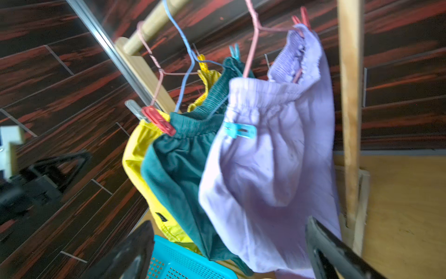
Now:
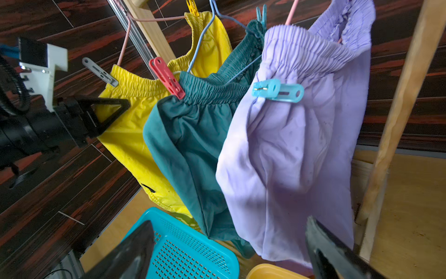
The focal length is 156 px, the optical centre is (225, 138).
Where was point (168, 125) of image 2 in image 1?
[163, 160]
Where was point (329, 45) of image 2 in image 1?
[280, 86]
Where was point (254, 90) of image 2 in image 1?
[225, 128]
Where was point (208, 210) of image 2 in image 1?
[206, 233]
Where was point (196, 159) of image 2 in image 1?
[190, 186]
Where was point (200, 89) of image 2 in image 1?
[188, 125]
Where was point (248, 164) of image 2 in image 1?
[224, 189]
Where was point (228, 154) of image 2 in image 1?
[206, 183]
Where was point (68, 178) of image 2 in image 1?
[70, 216]
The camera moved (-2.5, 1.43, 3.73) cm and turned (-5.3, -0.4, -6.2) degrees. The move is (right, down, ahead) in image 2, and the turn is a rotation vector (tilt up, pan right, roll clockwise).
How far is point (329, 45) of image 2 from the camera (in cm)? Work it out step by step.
Same point in image 1: (280, 86)
Lens distortion: small, but non-square pixels can throw off triangulation
Depth by eye ≈ 15.0 cm
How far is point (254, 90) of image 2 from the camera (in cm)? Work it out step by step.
Same point in image 1: (225, 128)
Lens distortion: small
With the camera's turn undone = (225, 128) rotated by (5.3, 0.4, 6.2) degrees = (228, 114)
Shift in x = 228 - 254 = -26 px
Pixels from centre = 228 - 225 = 3 px
Depth = (focal length × move right - pixels from centre × move ahead) / shift = (156 × (-2.5) - 3 × 3.73) / (-26) = (-390 - 11.19) / (-26) = -401.19 / (-26) = 15.4 cm
